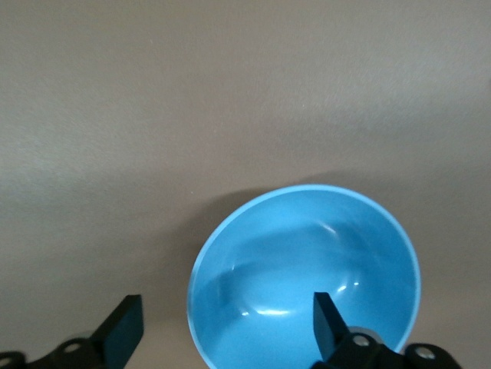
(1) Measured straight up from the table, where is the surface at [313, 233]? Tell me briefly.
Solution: Measured up from the table, the surface at [313, 233] is at 1.5 centimeters.
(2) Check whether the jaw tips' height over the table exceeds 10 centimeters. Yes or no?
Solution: No.
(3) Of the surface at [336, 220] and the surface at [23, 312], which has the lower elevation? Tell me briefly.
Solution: The one that's lower is the surface at [23, 312].
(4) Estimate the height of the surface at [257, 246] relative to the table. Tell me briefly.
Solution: Measured up from the table, the surface at [257, 246] is at 1.5 centimeters.
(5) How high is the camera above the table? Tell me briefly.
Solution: The camera is 21.1 centimeters above the table.
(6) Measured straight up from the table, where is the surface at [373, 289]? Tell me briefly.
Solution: Measured up from the table, the surface at [373, 289] is at 3.0 centimeters.
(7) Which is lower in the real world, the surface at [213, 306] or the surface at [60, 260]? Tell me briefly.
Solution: The one that's lower is the surface at [60, 260].
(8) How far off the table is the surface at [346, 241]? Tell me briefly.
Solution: Measured up from the table, the surface at [346, 241] is at 1.9 centimeters.
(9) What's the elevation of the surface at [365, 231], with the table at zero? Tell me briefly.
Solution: The surface at [365, 231] is 3.4 centimeters above the table.
